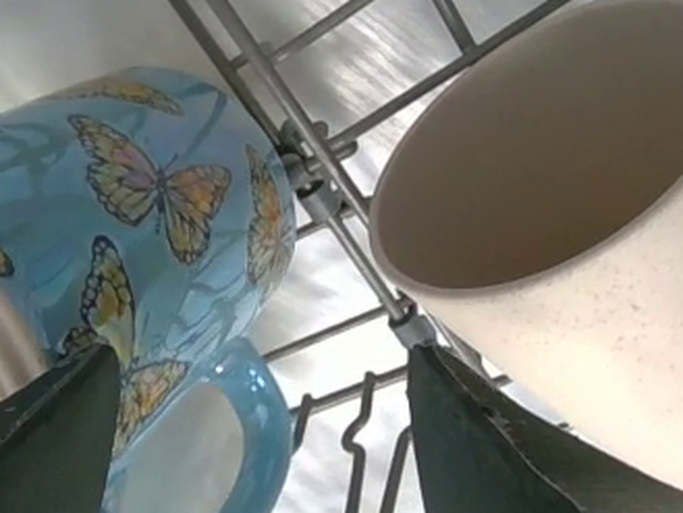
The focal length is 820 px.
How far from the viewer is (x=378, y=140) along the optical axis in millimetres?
267

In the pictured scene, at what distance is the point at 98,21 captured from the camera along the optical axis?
248 mm

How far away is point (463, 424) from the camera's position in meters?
0.11

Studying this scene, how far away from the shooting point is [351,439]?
0.33 metres

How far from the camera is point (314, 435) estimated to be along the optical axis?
1.120 ft

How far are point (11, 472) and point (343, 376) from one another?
23.7 cm

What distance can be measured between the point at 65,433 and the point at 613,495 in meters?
0.07

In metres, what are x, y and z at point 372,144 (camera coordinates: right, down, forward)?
(0.009, -0.037, 0.268)

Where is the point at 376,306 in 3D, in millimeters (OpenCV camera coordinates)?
(12, 18, 297)

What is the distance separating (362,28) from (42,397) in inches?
6.80

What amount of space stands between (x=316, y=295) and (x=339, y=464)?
9.1 cm

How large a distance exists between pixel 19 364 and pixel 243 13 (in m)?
0.14

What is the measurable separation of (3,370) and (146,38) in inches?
5.45

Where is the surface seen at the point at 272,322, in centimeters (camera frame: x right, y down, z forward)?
(-2.6, 2.4, 30.5)

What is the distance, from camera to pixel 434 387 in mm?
123

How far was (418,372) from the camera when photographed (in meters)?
0.14

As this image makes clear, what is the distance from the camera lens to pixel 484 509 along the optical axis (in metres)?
0.10

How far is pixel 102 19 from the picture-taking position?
247mm
